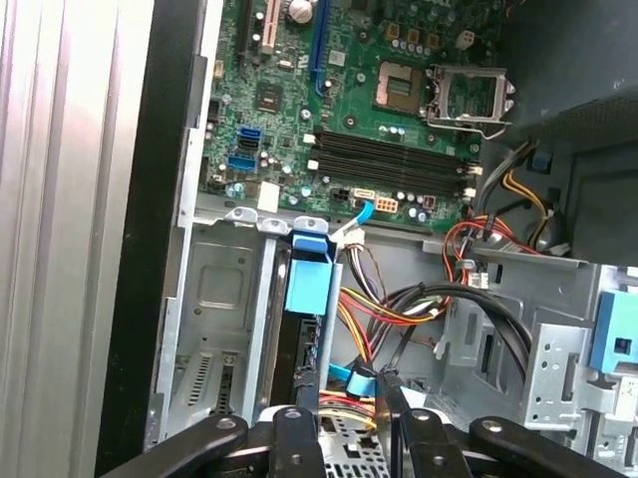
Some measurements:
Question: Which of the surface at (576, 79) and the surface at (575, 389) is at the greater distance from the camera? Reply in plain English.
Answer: I think the surface at (576, 79).

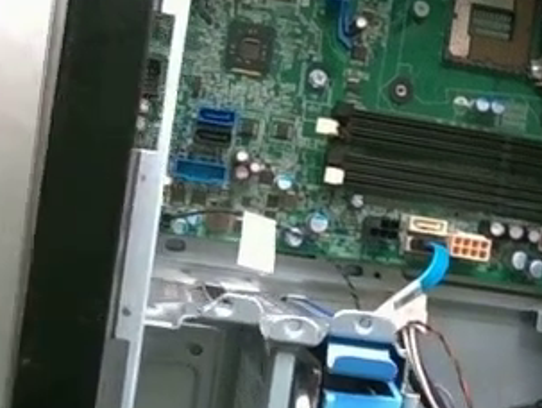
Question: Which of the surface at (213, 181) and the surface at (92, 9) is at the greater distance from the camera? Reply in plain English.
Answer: I think the surface at (213, 181).

